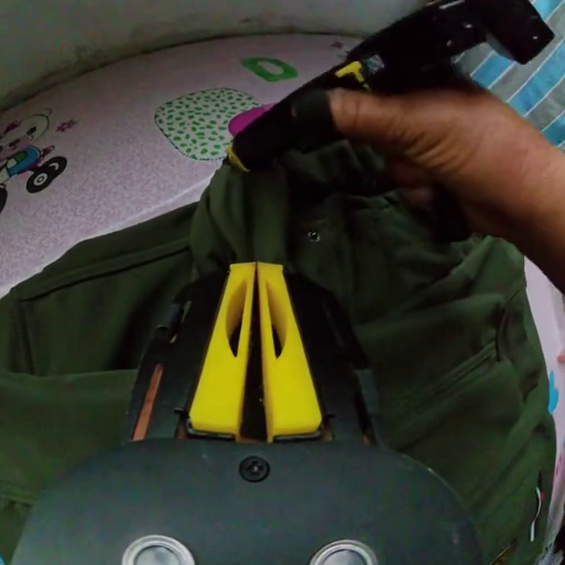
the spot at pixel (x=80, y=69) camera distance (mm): 247
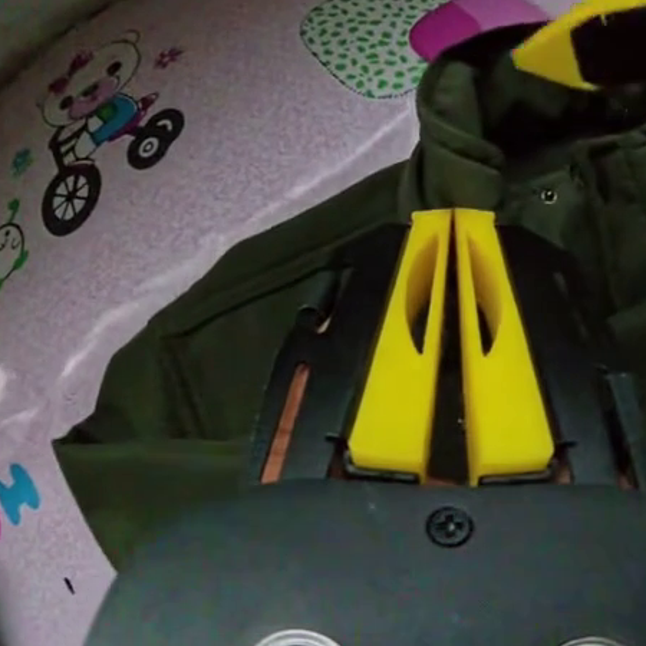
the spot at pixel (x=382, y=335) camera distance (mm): 85
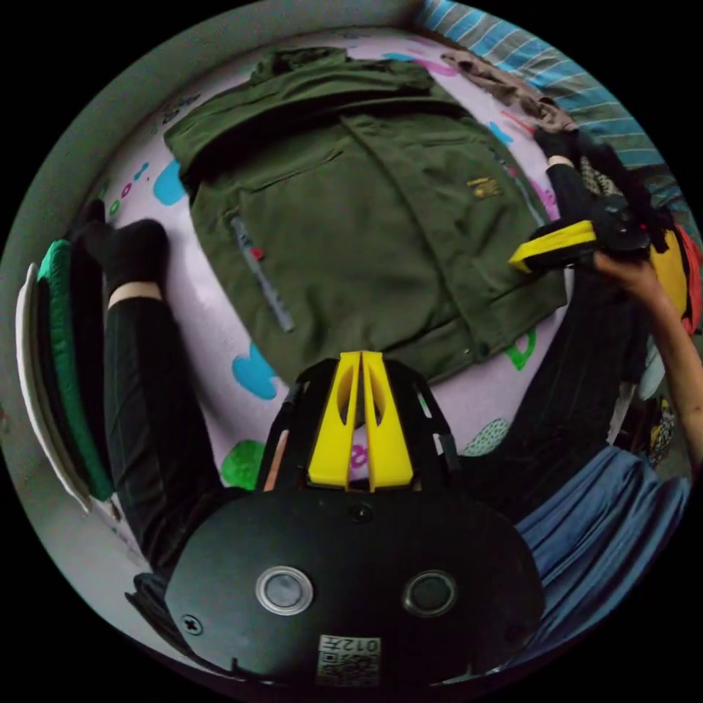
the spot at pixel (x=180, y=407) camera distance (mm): 149
